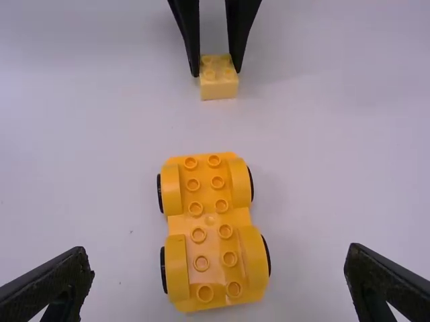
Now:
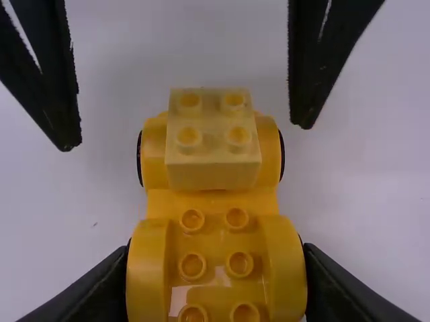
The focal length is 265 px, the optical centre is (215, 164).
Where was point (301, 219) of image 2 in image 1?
[268, 225]
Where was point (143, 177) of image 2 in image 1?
[164, 207]
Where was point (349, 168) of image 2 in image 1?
[302, 189]
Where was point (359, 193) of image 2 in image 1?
[307, 207]
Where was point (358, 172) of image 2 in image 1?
[308, 192]
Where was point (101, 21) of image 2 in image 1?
[116, 67]
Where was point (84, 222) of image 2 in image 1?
[123, 232]
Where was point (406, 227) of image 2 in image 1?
[336, 229]
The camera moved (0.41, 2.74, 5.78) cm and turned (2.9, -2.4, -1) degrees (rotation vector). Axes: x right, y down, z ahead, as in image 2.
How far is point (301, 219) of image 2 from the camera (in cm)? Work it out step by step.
Same point in image 1: (268, 225)
Lens distortion: small
Without the rotation = (268, 225) rotated by (-2.9, 2.4, 1) degrees = (279, 241)
Parallax in x = 279 - 301 = -22 px
Pixels from centre = 279 - 215 = 64 px
Depth = (focal length × move right - pixels from centre × move ahead) / parallax = (265 × 0.41 - 64 × 5.78) / (-22) = (108.65 - 369.92) / (-22) = -261.27 / (-22) = 11.9 cm
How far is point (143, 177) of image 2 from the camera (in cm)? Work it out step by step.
Same point in image 1: (164, 207)
Lens distortion: small
Without the rotation = (164, 207) rotated by (-2.9, 2.4, 1) degrees = (174, 220)
Parallax in y = 220 - 177 = 43 px
Pixels from centre = 220 - 164 = 56 px
Depth = (focal length × move down - pixels from centre × move ahead) / parallax = (265 × 2.74 - 56 × 5.78) / 43 = (726.1 - 323.68) / 43 = 402.42 / 43 = 9.4 cm
